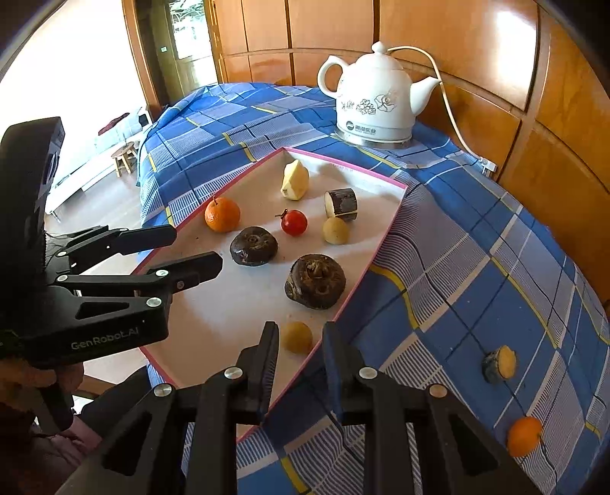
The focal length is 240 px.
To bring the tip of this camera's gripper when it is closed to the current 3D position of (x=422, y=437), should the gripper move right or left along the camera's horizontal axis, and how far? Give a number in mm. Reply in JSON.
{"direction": "right", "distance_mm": 38}

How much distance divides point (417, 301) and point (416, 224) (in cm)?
9.1

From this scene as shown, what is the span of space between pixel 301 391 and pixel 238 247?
0.13m

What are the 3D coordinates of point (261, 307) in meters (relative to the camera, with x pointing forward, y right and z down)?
(0.200, -0.034, 0.036)

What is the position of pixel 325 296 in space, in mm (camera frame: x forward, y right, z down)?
(180, 20, 23)

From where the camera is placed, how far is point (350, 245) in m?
0.23

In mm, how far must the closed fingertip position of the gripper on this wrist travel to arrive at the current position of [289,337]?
40

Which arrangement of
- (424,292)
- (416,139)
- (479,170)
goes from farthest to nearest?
(416,139), (479,170), (424,292)

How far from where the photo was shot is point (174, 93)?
2.71 m

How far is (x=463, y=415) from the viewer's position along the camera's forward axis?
0.05m

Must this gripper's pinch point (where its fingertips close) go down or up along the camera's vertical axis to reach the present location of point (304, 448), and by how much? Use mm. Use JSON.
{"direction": "down", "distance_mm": 91}

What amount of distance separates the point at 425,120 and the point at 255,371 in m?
0.58

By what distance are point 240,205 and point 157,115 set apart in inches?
101.27

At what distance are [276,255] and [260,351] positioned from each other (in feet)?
0.43

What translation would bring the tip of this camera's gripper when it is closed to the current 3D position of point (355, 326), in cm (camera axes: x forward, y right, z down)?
(4.2, 4.1, 0.9)

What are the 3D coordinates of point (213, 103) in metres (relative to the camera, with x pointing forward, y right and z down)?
(0.631, -0.302, -0.567)

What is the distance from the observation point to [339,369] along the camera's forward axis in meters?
0.08

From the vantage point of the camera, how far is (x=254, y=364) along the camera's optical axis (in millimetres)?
83

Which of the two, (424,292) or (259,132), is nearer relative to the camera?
(424,292)

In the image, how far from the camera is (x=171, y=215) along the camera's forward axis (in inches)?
11.11

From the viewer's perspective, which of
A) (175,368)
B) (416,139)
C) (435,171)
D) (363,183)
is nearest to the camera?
(175,368)

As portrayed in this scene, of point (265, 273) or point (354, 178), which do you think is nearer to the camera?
point (265, 273)

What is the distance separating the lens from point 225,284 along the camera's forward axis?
21.5cm

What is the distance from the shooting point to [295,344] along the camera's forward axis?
6.40 inches

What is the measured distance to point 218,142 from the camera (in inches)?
15.31

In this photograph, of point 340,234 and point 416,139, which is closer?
point 340,234

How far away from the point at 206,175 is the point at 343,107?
0.849 feet
